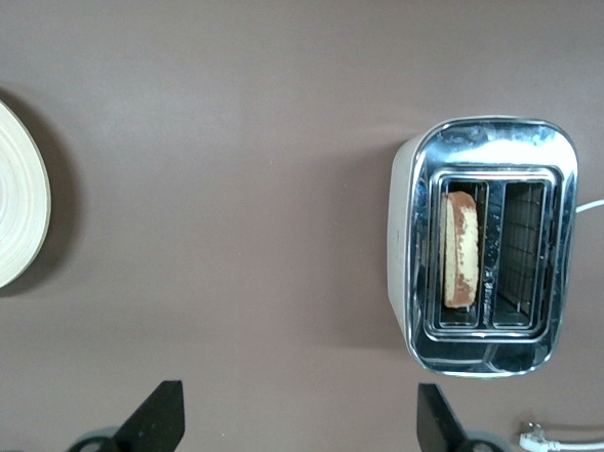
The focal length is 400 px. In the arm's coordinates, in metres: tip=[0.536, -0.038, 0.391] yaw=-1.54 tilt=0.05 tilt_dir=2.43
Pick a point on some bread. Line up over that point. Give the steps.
Bread: at (460, 251)
Where the gripper would land: (330, 246)
Error right in the image ≈ 0.127 m
Error up in the image ≈ 0.022 m
Image right, in the arm's axes = (cos(yaw), sin(yaw)) = (cos(-1.54), sin(-1.54)) = (0.031, -1.000)
Image up, in the arm's axes = (-sin(yaw), cos(yaw)) = (1.000, 0.031)
Move = error right * image right + error up * image up = 0.127 * (0.031, -1.000) + 0.022 * (1.000, 0.031) = (0.026, -0.126) m
New position = tip + move = (0.536, -0.038) + (0.026, -0.126) = (0.562, -0.164) m
Distance to move = sqrt(0.026^2 + (-0.126)^2) = 0.129 m
Lined up before the move (within 0.02 m)? 0.129 >= 0.02, so no
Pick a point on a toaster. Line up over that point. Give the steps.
Toaster: at (492, 246)
Where the gripper would land: (330, 246)
Error right in the image ≈ 0.160 m
Error up in the image ≈ 0.025 m
Image right, in the arm's axes = (cos(yaw), sin(yaw)) = (cos(-1.54), sin(-1.54)) = (0.031, -1.000)
Image up, in the arm's axes = (-sin(yaw), cos(yaw)) = (1.000, 0.031)
Move = error right * image right + error up * image up = 0.160 * (0.031, -1.000) + 0.025 * (1.000, 0.031) = (0.030, -0.159) m
New position = tip + move = (0.536, -0.038) + (0.030, -0.159) = (0.566, -0.197) m
Distance to move = sqrt(0.030^2 + (-0.159)^2) = 0.162 m
Lined up before the move (within 0.02 m)? 0.162 >= 0.02, so no
